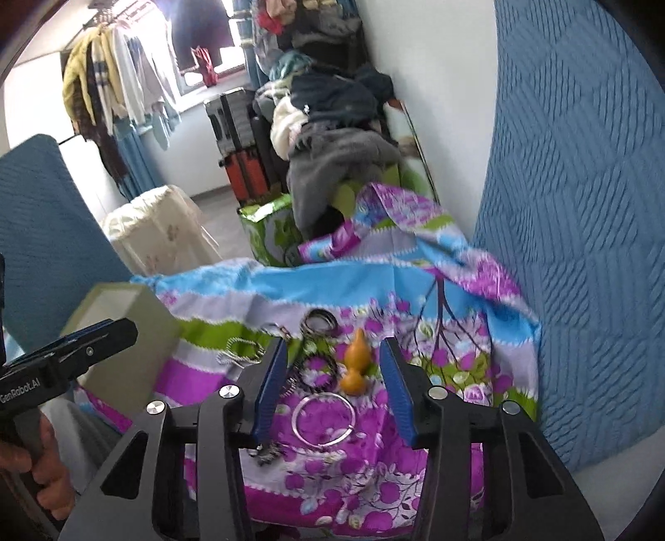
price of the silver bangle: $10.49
> Less than 20 inches from the camera: is that where the orange gourd pendant located at (x=355, y=366) is? (yes/no)
yes
> Quick one: depth of the spot at (x=185, y=281)?
18.0 inches
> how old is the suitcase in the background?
i can't tell its age from a photo.
> Find the distance between the spot at (x=273, y=131) and the orange gourd pendant located at (x=355, y=366).
47.5 inches
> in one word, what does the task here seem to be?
sorting
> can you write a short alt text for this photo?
a gripper reaches over a colourful floral cloth with bracelets and an orange gourd-shaped piece on it, in a cluttered room.
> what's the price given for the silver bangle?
$10.49
